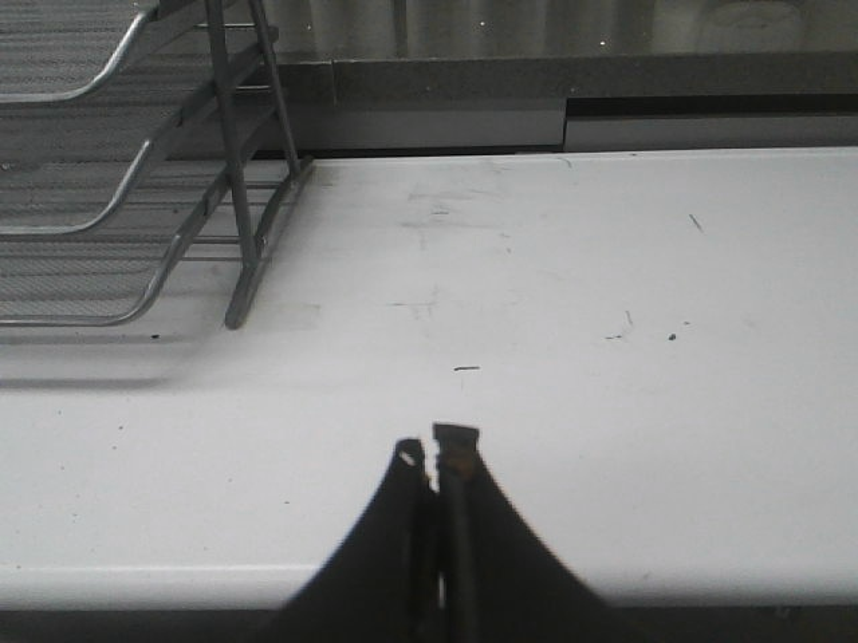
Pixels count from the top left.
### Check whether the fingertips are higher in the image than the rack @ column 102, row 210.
no

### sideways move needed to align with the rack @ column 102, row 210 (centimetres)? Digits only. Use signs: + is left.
16.5

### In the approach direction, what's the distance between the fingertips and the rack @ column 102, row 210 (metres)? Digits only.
0.226

